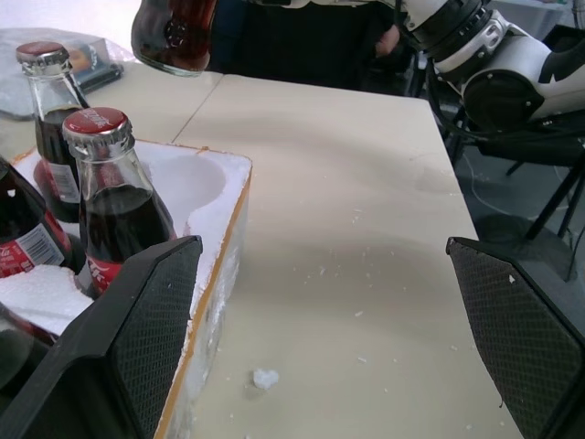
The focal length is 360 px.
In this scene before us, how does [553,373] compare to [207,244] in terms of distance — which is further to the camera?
[207,244]

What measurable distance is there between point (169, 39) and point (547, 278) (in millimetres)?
203

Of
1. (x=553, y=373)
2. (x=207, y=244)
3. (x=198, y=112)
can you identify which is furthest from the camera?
(x=198, y=112)

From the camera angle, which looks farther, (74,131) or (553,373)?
(74,131)

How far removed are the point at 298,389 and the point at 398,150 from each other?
0.389 m

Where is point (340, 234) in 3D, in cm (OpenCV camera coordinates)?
(5.1, 1.4, 38.0)

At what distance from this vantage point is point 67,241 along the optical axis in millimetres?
231

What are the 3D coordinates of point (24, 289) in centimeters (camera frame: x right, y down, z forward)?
(-14.4, 3.7, 19.2)

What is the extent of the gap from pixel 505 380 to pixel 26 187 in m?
0.238

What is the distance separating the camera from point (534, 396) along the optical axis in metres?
0.067

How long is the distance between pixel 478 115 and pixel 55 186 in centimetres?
36.4

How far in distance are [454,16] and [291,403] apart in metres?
0.336

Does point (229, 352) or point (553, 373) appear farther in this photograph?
point (229, 352)

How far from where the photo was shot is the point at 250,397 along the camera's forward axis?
0.248 meters

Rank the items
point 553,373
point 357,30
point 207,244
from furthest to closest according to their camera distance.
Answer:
point 357,30, point 207,244, point 553,373

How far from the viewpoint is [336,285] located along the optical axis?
32.7 cm

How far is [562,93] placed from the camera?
29.7cm

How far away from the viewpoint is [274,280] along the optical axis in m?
0.326

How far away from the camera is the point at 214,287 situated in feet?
0.731

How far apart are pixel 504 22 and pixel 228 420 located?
1.277 feet

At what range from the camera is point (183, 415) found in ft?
0.719

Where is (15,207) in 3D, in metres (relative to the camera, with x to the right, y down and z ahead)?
(-0.149, -0.008, 0.194)

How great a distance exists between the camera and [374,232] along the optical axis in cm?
38.6
